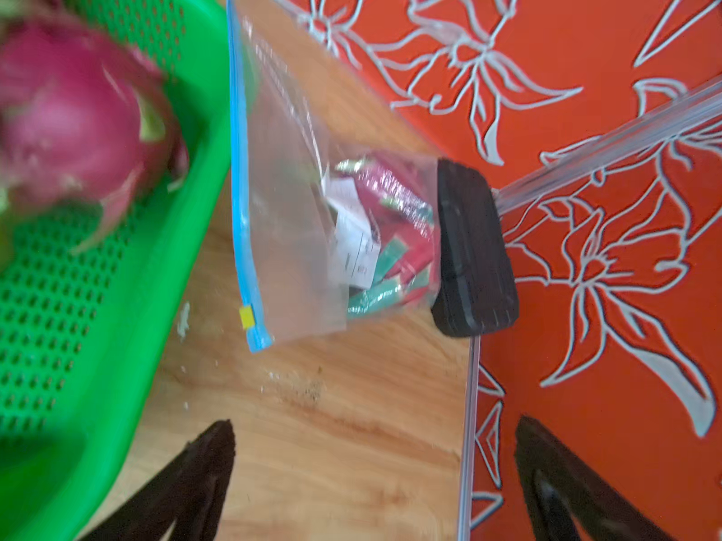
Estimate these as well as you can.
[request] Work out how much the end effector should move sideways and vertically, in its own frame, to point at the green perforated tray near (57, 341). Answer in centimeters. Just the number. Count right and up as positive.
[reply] [-22.9, -5.5]
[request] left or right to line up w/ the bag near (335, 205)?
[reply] left
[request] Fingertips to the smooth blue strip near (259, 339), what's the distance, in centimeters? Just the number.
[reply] 13.8
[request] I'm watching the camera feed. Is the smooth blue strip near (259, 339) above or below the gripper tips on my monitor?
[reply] above
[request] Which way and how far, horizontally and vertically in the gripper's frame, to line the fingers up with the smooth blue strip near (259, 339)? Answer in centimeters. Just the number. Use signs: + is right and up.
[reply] [-8.1, -4.8]
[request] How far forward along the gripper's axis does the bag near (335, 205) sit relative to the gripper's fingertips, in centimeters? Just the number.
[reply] 23.4
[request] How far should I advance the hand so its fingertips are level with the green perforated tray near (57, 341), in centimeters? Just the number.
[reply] 10.7
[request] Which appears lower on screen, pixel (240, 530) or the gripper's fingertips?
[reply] pixel (240, 530)
